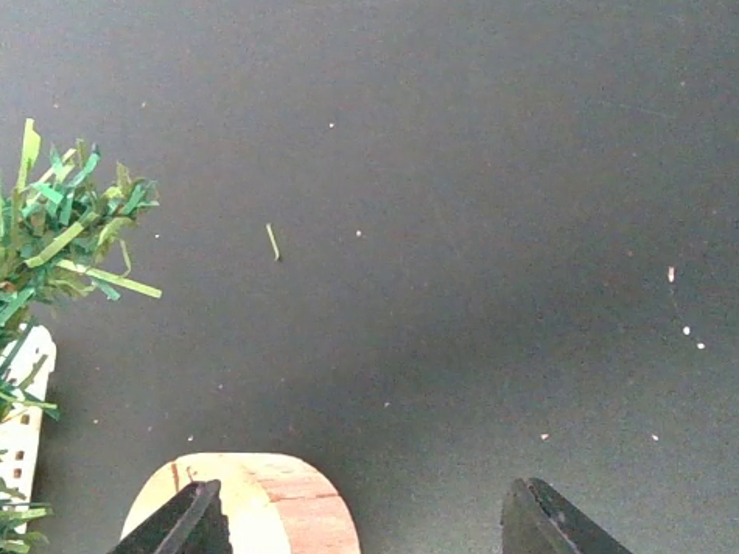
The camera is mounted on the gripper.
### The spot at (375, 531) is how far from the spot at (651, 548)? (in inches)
4.1 in.

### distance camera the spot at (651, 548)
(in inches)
8.0 in.

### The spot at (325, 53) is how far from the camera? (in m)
0.337 m.

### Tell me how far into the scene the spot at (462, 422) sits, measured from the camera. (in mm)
247 mm.

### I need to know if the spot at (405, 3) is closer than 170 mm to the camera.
No.

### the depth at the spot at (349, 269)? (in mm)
293 mm.

